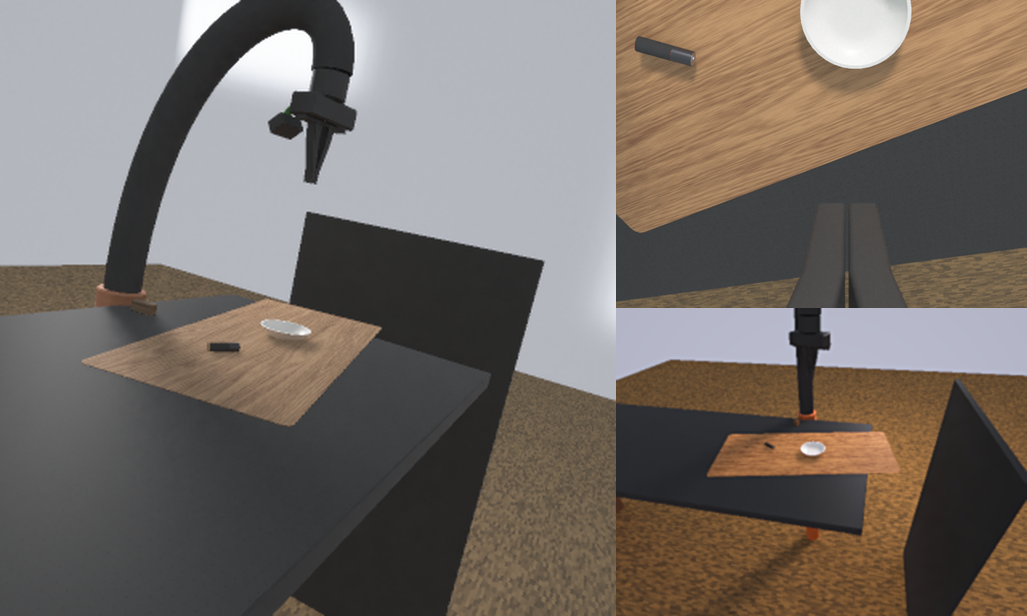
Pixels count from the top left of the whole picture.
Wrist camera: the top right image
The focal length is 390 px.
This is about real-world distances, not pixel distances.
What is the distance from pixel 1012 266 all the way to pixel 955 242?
5.120 ft

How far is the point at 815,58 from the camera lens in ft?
1.214

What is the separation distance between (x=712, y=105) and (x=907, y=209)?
0.251 meters

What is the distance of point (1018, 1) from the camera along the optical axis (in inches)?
12.89

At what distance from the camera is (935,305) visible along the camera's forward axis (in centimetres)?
199.3

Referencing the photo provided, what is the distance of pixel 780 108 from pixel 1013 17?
23.4cm

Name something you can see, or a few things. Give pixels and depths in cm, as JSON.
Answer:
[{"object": "bowl", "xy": [855, 29], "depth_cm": 34.8}, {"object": "battery", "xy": [665, 51], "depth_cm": 36.4}]

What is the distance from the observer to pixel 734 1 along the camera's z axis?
1.142ft

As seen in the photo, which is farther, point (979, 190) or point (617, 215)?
point (617, 215)

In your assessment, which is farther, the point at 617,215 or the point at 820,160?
the point at 617,215

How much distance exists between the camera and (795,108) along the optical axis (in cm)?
40.1

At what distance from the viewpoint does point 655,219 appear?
50.1cm

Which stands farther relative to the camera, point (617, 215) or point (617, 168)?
point (617, 215)

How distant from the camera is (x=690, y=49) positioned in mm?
375

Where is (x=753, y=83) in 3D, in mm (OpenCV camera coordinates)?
(-66, -69, 390)

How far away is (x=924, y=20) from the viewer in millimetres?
343

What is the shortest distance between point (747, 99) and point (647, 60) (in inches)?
3.88

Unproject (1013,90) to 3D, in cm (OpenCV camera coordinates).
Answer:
(18.8, -6.3, 37.1)
